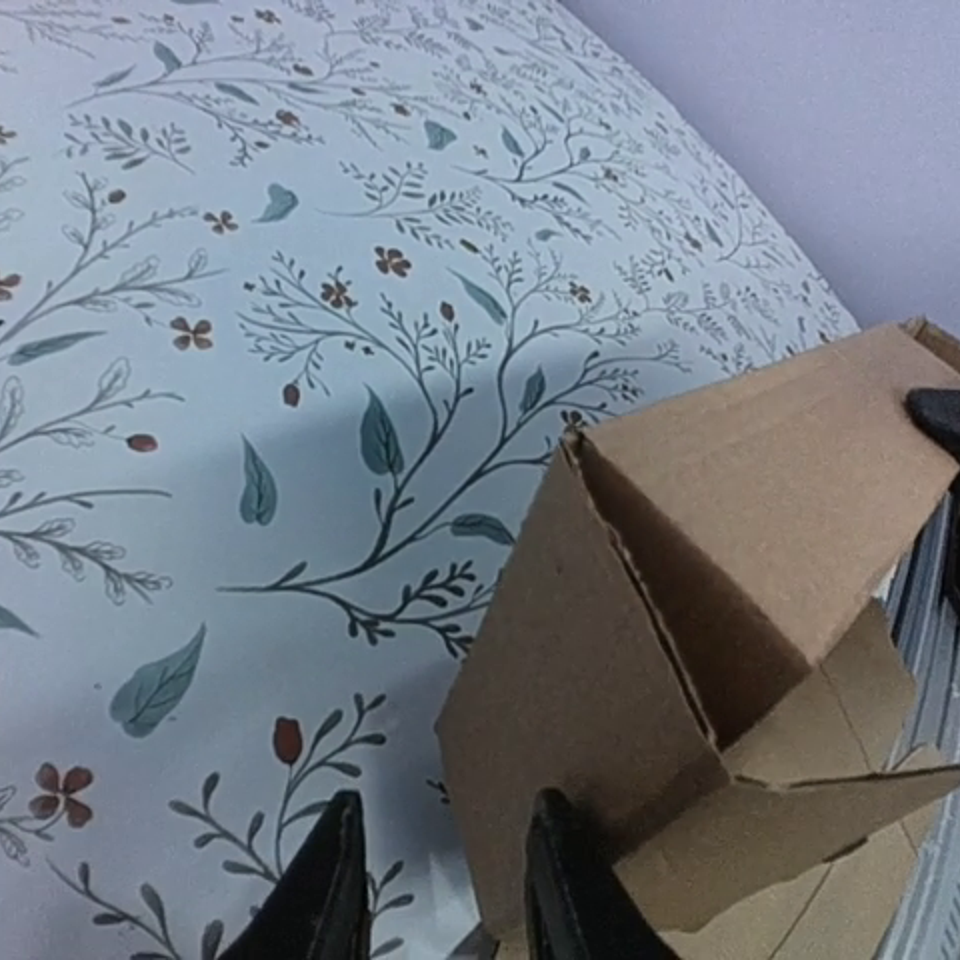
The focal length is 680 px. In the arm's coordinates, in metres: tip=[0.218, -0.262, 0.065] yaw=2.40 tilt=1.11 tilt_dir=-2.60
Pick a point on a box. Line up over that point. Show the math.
Box: pixel (683, 665)
Where the gripper would land: (306, 837)
Offset right in the image ≈ 0.013 m
Offset up in the image ≈ 0.016 m
Image right, in the arm's axes = (cos(yaw), sin(yaw)) = (cos(2.40), sin(2.40)) = (-0.737, 0.675)
Image up, in the arm's axes = (-sin(yaw), cos(yaw)) = (-0.675, -0.737)
Move = offset right × image right + offset up × image up = 0.013 × (-0.737, 0.675) + 0.016 × (-0.675, -0.737) = (-0.020, -0.003) m
New position = tip + move = (0.218, -0.262) + (-0.020, -0.003) = (0.198, -0.265) m
Length of the move = √((-0.020)² + (-0.003)²) = 0.02022 m
Lined up to begin with (within 0.02 m)? 0.02022 ≥ 0.02, so no
